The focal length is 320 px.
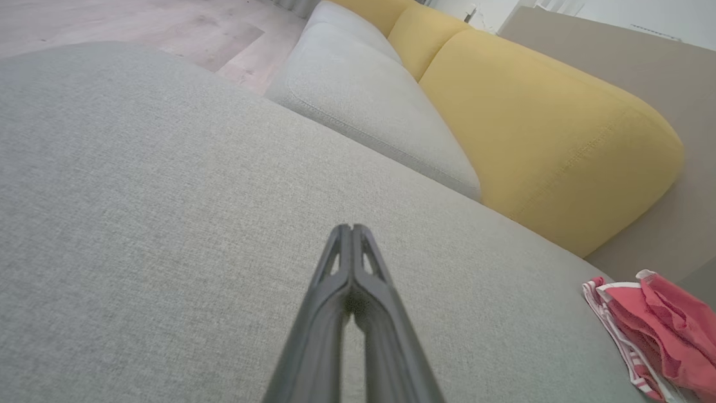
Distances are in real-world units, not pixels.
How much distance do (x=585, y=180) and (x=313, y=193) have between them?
66.2cm

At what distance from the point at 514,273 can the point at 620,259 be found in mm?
616

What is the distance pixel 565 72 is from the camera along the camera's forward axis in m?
0.834

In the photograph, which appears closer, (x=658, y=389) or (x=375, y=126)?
(x=658, y=389)

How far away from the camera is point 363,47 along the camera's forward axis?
4.159ft

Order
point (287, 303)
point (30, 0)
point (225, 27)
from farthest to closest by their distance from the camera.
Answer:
1. point (225, 27)
2. point (30, 0)
3. point (287, 303)

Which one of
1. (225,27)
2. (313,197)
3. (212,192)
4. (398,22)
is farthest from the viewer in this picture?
(398,22)

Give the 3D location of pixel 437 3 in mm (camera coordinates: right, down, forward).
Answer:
(731, -1824, 2903)

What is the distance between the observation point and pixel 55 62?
0.967 ft

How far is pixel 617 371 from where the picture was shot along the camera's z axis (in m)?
0.353

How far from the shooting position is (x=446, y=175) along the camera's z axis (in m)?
0.737

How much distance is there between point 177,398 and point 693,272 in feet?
3.152

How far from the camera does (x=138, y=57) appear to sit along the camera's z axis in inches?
14.70

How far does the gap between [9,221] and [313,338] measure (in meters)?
0.214

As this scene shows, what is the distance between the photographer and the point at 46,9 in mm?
1023

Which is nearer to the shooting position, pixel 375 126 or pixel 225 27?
pixel 375 126

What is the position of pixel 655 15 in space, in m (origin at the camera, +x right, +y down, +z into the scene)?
(1.195, -0.751, 1.232)

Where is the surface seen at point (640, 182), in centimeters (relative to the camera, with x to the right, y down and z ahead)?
(62.8, -4.2, 69.4)

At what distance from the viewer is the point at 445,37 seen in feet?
5.264

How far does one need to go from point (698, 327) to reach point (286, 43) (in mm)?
2438

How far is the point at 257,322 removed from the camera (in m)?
0.193

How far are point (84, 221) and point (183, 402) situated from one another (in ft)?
0.405

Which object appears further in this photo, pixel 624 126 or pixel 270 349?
pixel 624 126
